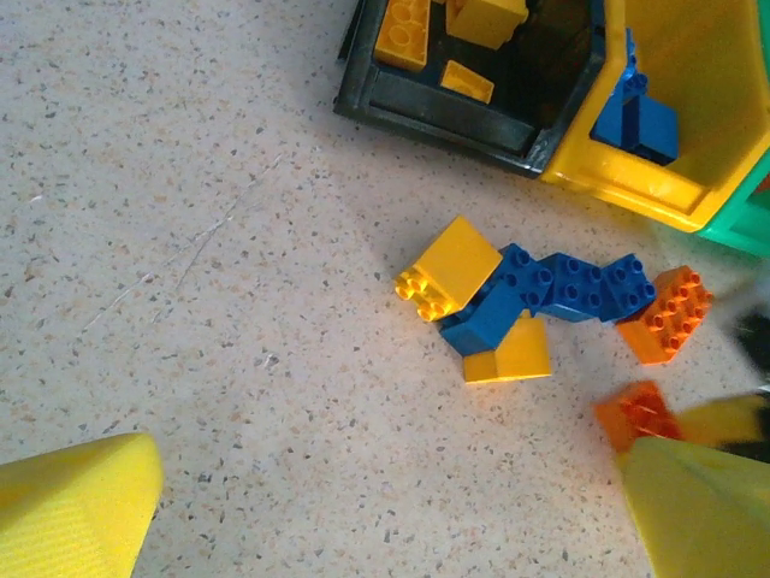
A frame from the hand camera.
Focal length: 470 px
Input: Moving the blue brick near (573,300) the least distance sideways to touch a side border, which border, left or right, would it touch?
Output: right
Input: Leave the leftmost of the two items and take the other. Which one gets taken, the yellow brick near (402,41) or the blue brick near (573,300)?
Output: the blue brick
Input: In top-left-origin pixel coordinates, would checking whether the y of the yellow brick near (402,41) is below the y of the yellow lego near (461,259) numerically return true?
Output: yes
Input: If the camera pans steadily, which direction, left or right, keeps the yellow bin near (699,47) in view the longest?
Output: right
